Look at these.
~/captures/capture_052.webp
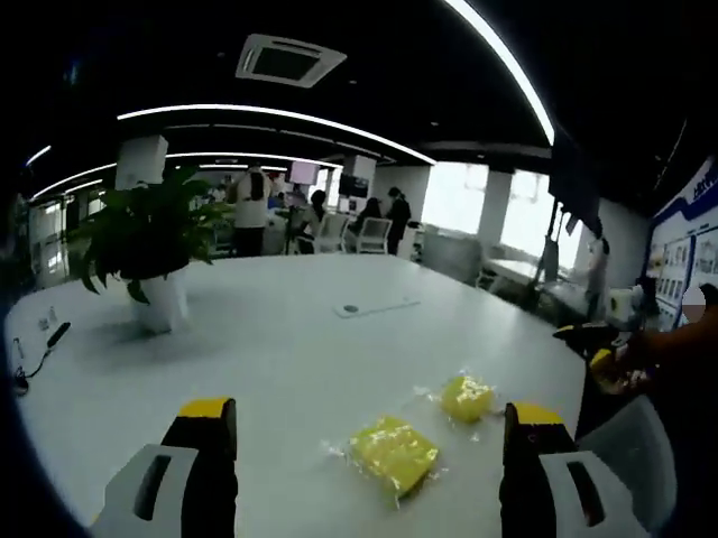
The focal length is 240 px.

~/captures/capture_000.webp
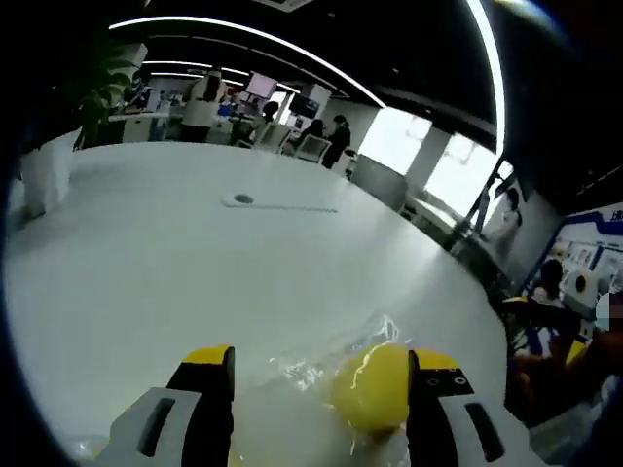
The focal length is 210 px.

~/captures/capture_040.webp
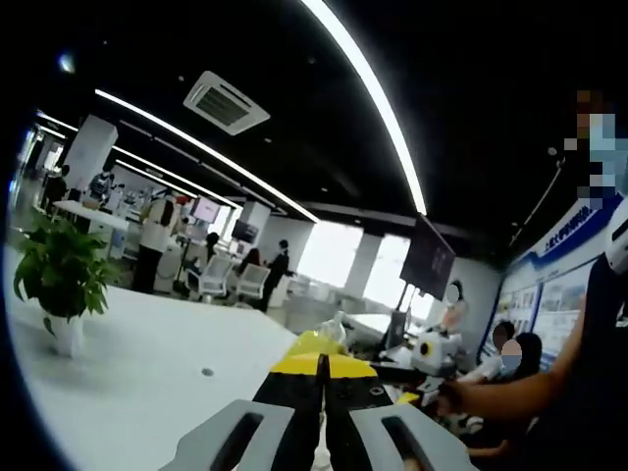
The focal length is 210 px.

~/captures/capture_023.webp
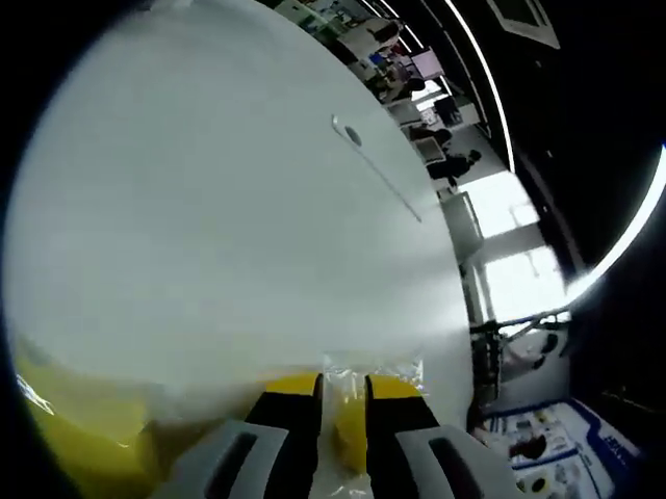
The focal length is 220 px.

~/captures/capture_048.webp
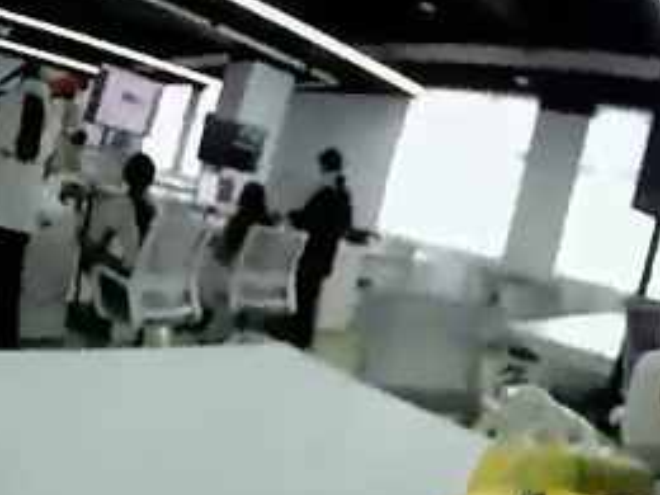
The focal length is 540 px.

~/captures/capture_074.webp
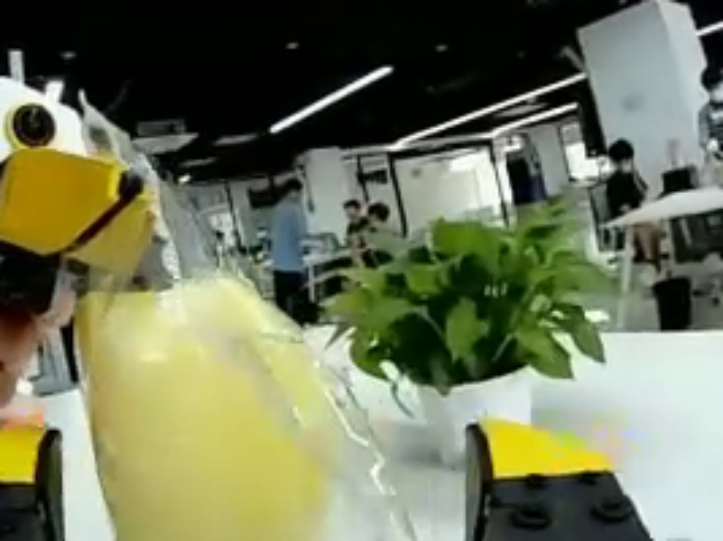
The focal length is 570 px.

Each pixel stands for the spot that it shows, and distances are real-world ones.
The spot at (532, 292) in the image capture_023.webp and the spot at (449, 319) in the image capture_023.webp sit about 456.1 cm from each other.
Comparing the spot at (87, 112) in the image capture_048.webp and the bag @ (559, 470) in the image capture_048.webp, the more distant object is the spot at (87, 112) in the image capture_048.webp.
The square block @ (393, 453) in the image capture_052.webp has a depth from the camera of 20.6 cm.
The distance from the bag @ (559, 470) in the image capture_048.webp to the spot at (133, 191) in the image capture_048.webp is 288.7 cm.
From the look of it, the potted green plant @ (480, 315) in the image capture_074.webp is 65.1 cm from the camera.
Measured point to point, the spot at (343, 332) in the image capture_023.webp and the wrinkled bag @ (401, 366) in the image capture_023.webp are 10.1 cm apart.
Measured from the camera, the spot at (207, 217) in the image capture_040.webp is 299.5 cm away.
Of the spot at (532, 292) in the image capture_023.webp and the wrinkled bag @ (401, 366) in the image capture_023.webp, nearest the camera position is the wrinkled bag @ (401, 366) in the image capture_023.webp.
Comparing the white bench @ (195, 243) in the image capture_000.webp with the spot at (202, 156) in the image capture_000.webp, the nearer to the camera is the white bench @ (195, 243) in the image capture_000.webp.
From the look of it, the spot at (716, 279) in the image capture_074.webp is 321.4 cm from the camera.
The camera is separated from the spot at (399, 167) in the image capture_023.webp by 46.8 cm.
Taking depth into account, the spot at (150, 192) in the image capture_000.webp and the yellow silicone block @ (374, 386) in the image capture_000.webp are 42.5 cm apart.
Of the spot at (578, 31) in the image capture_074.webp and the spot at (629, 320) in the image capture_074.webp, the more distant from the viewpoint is the spot at (578, 31) in the image capture_074.webp.
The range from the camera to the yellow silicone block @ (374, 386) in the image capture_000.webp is 13.1 cm.
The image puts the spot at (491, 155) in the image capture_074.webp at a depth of 560.3 cm.
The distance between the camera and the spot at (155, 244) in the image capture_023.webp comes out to 7.4 cm.
